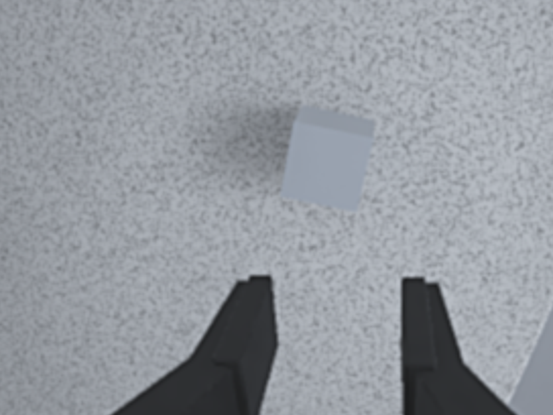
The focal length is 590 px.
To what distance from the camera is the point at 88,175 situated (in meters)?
0.25

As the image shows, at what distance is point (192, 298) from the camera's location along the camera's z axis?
0.856 ft

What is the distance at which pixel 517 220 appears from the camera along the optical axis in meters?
0.23

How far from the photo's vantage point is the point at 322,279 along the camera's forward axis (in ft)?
0.81

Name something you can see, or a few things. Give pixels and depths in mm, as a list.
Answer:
- block (328, 157): 199 mm

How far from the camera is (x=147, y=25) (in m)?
0.22

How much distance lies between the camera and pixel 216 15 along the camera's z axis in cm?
21.4

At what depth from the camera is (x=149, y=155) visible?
0.24 m

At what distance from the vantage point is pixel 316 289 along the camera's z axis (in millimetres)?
250
